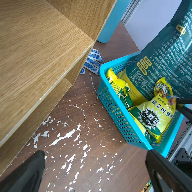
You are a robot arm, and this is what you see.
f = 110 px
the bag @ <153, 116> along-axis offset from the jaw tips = 165 millimetres
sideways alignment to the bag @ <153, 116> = right 157 millimetres
